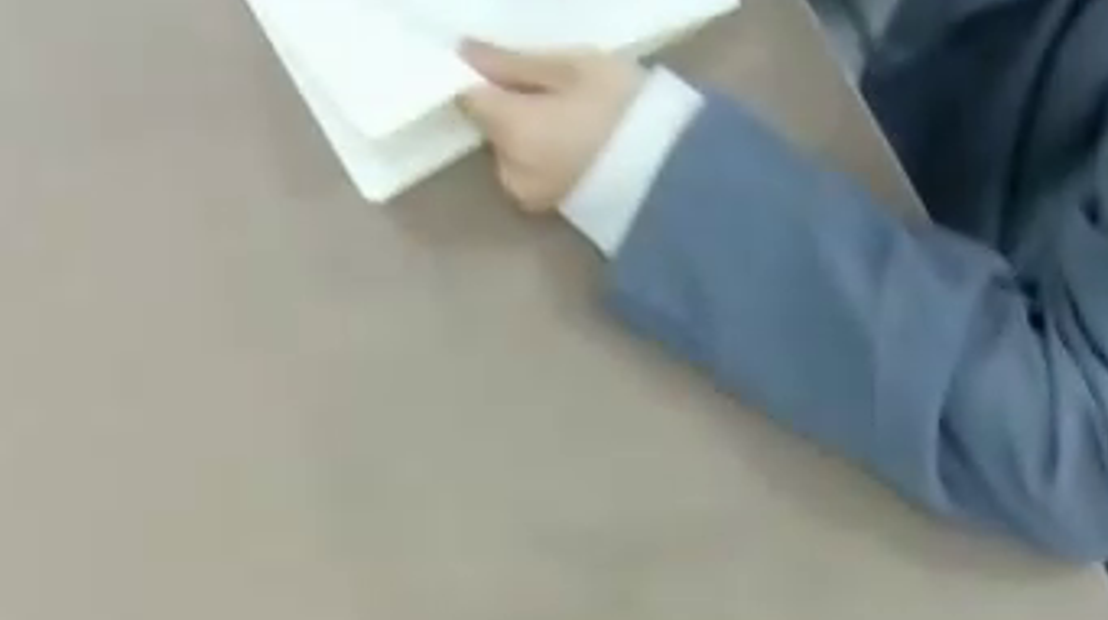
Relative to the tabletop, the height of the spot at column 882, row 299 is 6.9 cm.
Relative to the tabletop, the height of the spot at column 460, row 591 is 0.0 cm.
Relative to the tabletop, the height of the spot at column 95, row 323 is 0.0 cm.
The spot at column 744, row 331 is 4.9 cm above the tabletop.
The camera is 51.6 cm above the tabletop.
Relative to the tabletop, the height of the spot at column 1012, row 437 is 6.9 cm.
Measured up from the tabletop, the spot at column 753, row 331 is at 5.0 cm.
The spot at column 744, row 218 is 6.6 cm above the tabletop.
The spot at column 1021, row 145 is 4.3 cm above the tabletop.
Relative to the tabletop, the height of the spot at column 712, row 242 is 6.0 cm.
